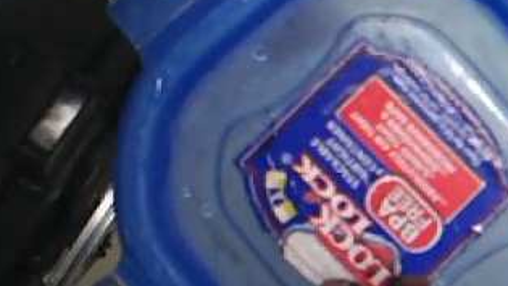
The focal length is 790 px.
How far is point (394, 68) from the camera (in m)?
0.13
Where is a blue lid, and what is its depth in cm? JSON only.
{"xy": [373, 99], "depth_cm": 13.3}
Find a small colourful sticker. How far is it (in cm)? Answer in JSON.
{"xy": [376, 176], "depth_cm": 13.0}
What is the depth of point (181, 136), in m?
0.13
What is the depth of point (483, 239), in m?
0.13
